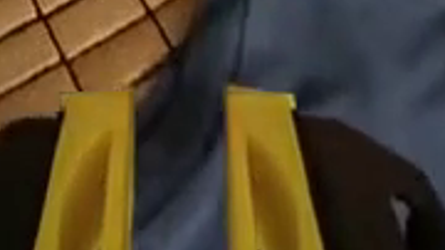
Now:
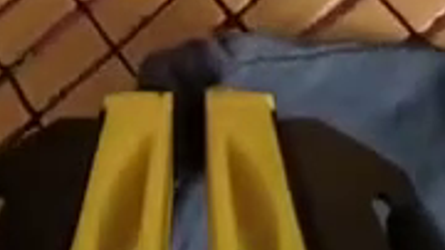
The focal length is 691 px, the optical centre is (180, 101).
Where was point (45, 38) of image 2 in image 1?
out of view
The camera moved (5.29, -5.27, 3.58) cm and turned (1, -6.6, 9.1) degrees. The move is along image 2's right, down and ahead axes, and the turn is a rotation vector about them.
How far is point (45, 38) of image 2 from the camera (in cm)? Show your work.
Same point in image 1: out of view, so can't triangulate
Estimated depth ≈ 25.0 cm
